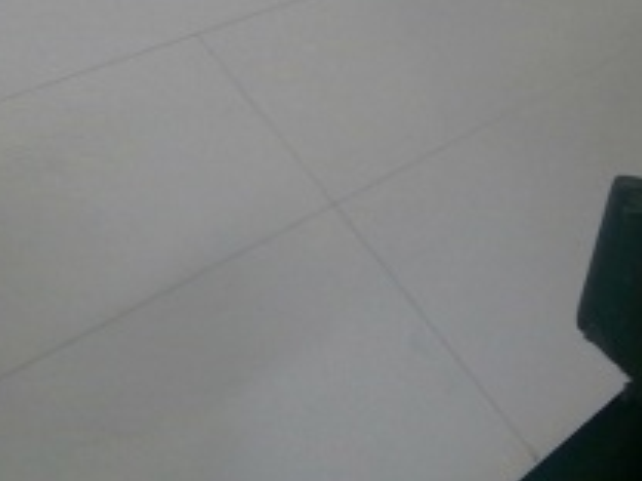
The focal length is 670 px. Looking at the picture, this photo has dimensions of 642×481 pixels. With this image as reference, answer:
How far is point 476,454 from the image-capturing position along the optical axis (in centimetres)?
21.6

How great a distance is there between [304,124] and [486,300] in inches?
3.69

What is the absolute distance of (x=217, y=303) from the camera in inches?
8.38

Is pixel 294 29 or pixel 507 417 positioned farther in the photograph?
pixel 294 29

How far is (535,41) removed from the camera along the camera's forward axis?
0.332 metres

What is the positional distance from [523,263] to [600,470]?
0.246 ft

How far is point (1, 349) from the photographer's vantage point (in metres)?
0.182

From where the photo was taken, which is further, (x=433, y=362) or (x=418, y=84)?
(x=418, y=84)

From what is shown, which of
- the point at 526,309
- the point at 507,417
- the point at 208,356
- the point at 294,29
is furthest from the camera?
the point at 294,29

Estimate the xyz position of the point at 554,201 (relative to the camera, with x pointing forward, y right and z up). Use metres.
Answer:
(0.283, 0.091, 0.015)

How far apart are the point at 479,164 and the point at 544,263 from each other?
0.046m

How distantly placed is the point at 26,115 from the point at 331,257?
119 millimetres

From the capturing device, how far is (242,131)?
0.828 feet

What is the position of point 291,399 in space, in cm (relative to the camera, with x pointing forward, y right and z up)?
(20.4, -0.9, -4.9)

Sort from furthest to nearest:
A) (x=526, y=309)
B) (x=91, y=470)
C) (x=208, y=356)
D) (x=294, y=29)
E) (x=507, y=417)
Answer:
(x=294, y=29) > (x=526, y=309) > (x=507, y=417) > (x=208, y=356) > (x=91, y=470)

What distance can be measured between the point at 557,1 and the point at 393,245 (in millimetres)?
184

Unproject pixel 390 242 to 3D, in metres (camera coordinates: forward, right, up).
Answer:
(0.247, 0.024, -0.001)

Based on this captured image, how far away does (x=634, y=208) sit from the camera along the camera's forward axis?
0.088 meters

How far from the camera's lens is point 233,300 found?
0.215m

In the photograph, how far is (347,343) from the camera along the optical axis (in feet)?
0.724

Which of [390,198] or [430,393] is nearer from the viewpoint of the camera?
[430,393]

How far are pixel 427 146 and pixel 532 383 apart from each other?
9.9 centimetres

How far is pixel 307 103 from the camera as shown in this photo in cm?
26.9
